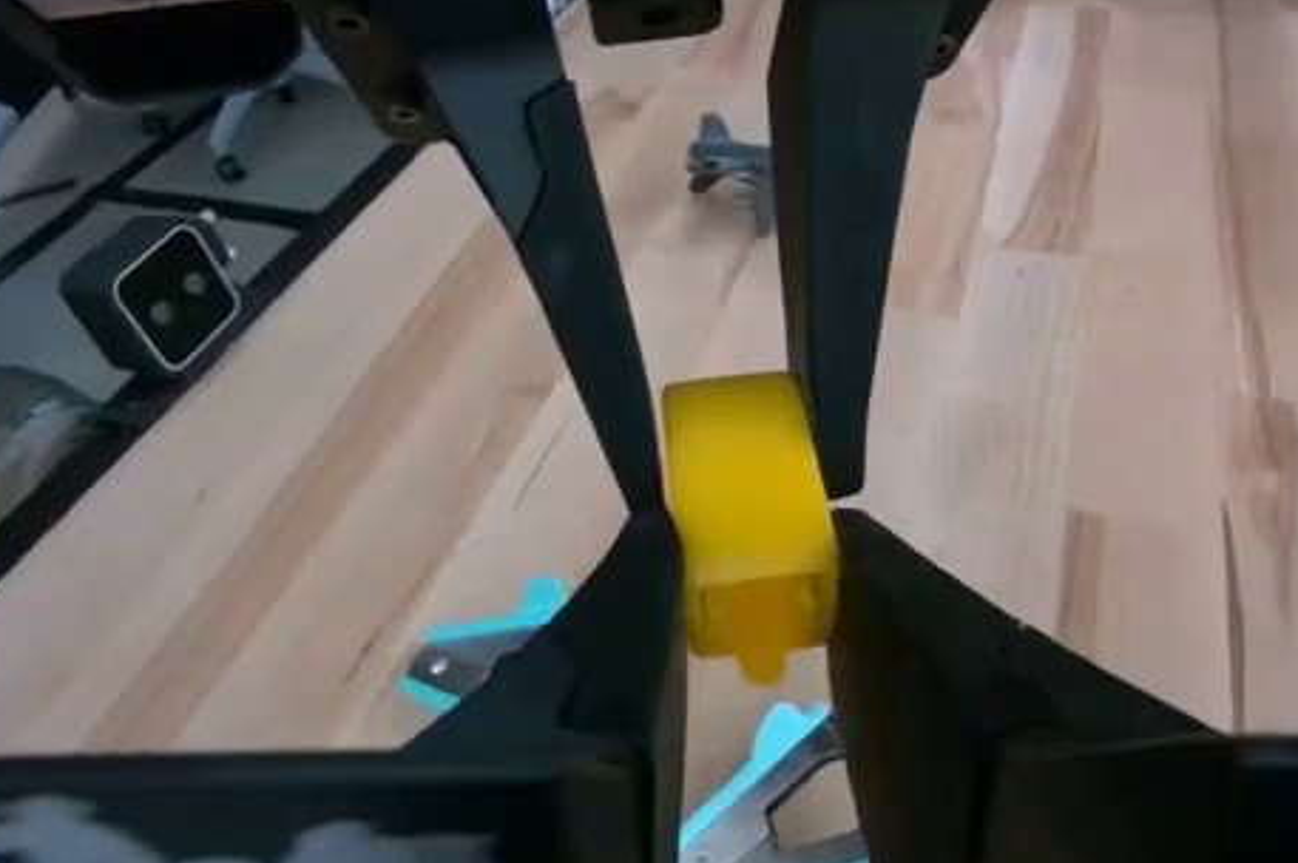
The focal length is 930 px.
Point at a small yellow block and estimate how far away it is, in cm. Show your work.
Pixel: (748, 492)
Edge pixels: (734, 379), (773, 680)
Size in pixels = sqrt((773 - 734)^2 + (680 - 379)^2) = 304 px
Real size ≈ 3.5 cm
Distance from the camera = focal length * real size / size in pixels = 930 * 3.5 / 304 = 10.7 cm
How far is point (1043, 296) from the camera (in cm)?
34.8
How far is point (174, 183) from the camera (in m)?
2.17
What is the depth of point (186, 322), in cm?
34.6
